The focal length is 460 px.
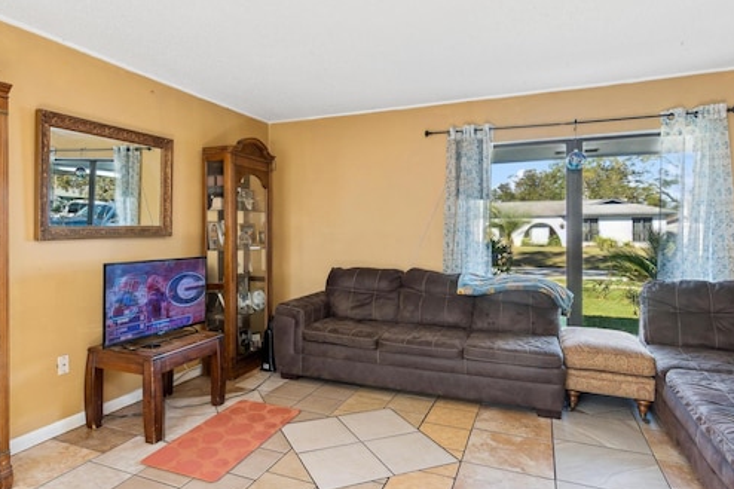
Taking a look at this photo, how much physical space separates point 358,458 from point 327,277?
87.7 inches

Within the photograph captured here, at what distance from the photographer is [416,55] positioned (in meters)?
3.14

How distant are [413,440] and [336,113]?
312 cm

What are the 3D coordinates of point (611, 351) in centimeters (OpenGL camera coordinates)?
(160, -70, -329)

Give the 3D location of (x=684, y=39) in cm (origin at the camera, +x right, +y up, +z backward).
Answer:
(197, 129, -303)

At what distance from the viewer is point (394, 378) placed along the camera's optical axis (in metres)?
3.62

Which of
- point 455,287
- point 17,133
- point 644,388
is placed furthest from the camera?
point 455,287

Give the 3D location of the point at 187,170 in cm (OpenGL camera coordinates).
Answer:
(-153, 64, -379)

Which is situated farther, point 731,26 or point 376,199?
point 376,199

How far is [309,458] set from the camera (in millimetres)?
2645

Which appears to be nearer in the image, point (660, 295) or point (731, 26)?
point (731, 26)

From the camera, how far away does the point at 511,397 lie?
336 cm

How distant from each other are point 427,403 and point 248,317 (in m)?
1.74

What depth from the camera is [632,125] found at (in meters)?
3.87

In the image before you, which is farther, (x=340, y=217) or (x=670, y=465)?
(x=340, y=217)

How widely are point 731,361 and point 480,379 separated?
1475 mm

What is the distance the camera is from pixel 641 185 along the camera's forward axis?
13.2 ft

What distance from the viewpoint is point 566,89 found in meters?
4.01

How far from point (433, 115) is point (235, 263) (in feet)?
7.47

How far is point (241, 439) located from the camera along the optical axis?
283 cm

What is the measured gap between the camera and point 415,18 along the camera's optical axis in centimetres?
257

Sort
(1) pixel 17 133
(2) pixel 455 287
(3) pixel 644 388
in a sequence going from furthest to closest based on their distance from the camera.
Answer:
(2) pixel 455 287 > (3) pixel 644 388 > (1) pixel 17 133

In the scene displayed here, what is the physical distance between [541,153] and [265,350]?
3.04m
